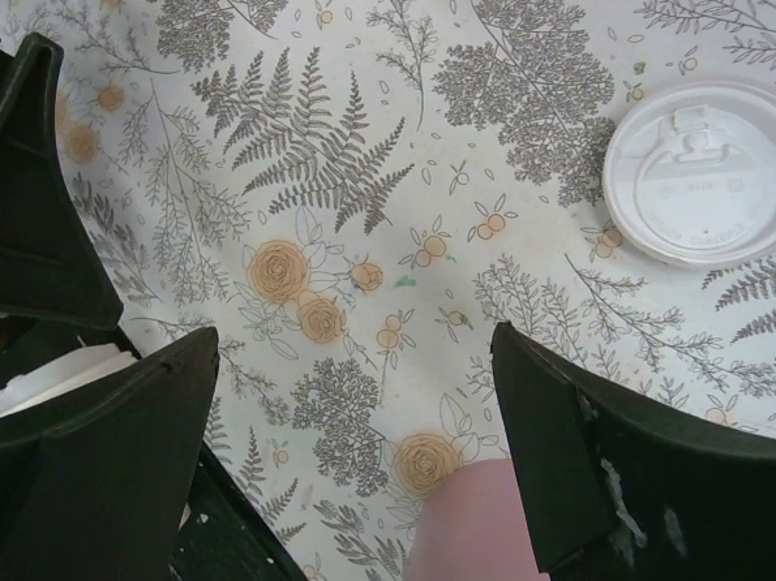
What distance along the pointing axis separates the jaws from the round white lid at x=690, y=160? In cm, please. No need to be exact. approximately 13 centimetres
In this wrist-cam shot, is the round white lid at x=690, y=160 right of the fingers? (Y/N) Y
